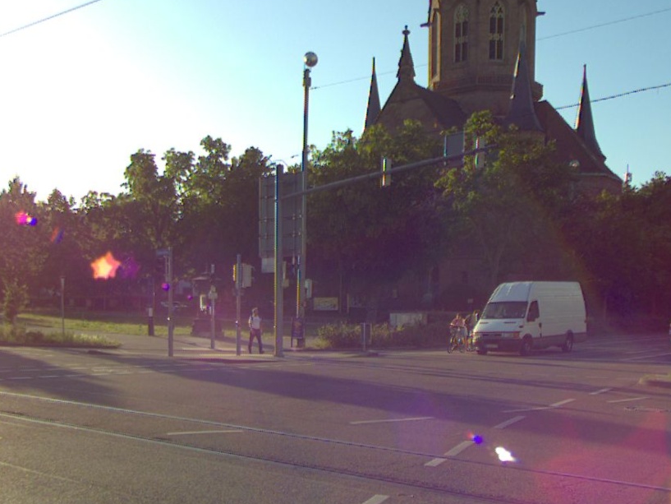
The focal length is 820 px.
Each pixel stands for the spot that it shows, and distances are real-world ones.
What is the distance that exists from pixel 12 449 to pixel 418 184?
53827 millimetres

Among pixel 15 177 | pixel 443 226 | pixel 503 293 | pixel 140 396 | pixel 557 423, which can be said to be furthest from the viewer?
pixel 443 226

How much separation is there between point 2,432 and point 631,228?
2246 inches

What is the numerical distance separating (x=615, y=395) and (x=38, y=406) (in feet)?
32.6

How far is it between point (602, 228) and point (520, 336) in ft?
111

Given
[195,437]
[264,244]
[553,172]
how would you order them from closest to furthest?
1. [195,437]
2. [264,244]
3. [553,172]

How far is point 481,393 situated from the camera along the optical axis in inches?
575

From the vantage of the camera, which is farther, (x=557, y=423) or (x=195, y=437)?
(x=557, y=423)

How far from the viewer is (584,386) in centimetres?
1645

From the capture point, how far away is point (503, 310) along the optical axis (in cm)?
3124

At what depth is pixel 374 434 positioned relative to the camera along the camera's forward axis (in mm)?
9705

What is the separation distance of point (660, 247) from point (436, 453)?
6325 cm

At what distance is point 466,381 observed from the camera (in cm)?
1731

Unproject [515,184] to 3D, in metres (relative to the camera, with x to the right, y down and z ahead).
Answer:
(9.71, -3.48, 46.25)

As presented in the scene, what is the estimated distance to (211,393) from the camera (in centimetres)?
1338

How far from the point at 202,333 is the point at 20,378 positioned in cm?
2487

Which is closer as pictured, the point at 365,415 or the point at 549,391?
the point at 365,415

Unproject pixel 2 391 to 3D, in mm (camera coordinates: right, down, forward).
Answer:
(-5437, 2180, 12729)

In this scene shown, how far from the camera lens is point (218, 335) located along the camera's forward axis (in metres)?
38.6

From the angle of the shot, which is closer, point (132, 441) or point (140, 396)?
point (132, 441)

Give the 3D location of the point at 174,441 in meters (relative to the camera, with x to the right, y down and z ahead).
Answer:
(-1.77, 2.01, 8.74)

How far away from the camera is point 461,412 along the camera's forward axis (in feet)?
38.5

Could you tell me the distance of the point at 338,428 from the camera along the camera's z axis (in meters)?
9.96
